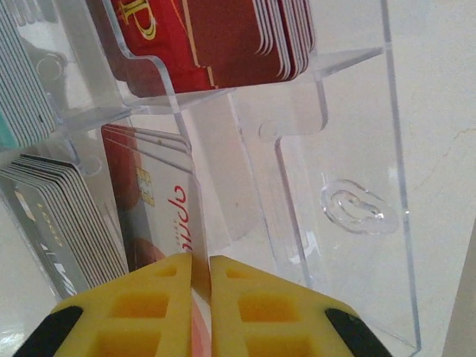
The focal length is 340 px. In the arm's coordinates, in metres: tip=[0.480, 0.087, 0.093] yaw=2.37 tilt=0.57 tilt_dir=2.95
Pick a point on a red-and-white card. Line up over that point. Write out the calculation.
Red-and-white card: at (166, 202)
Going straight down, the gripper lands at: (127, 197)
Gap right in the picture ≈ -0.006 m (as if seen from straight overhead; perspective puts the point's pixel right of the landing spot)
Gap up in the picture ≈ 0.016 m
Picture right, in the arm's axes = (cos(yaw), sin(yaw)) = (cos(2.37), sin(2.37)) = (-0.717, 0.697)
Picture up, in the arm's axes = (-sin(yaw), cos(yaw)) = (-0.697, -0.717)
Move = gap right × picture right + gap up × picture up = -0.006 × (-0.717, 0.697) + 0.016 × (-0.697, -0.717) = (-0.007, -0.016) m
Target = tip + move = (0.480, 0.087) + (-0.007, -0.016) = (0.473, 0.071) m
Distance to move = √((-0.007)² + (-0.016)²) = 0.017 m
Lined up before the move (within 0.02 m)? 0.017 < 0.02, so yes
